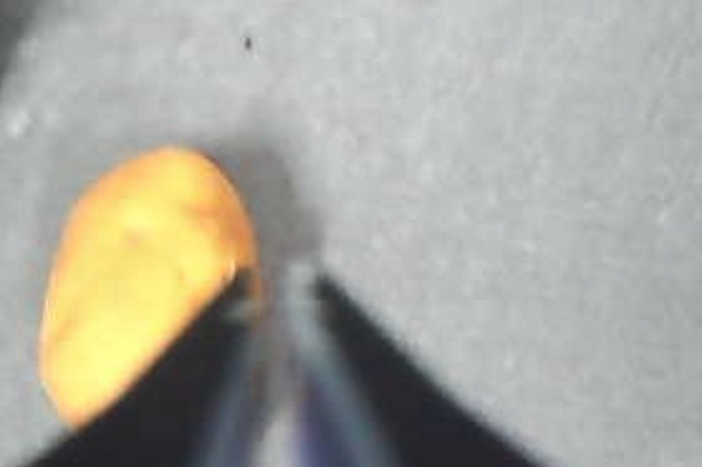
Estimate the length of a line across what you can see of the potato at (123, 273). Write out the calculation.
True span ≈ 7.3 cm
Opposite edges: (37, 354), (227, 176)
Span in pixels = √((227 - 37)² + (354 - 176)²) = 260 px
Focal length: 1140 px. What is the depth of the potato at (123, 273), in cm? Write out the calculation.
Depth = focal length · true span / span in pixels = 1140 · 7.3 / 260 = 32.0 cm
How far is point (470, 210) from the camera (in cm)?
35.2
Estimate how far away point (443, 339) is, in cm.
34.0
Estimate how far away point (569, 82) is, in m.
0.36
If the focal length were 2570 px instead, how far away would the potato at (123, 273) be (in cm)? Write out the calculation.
Depth = focal length · true span / span in pixels = 2570 · 7.3 / 260 = 72.2 cm
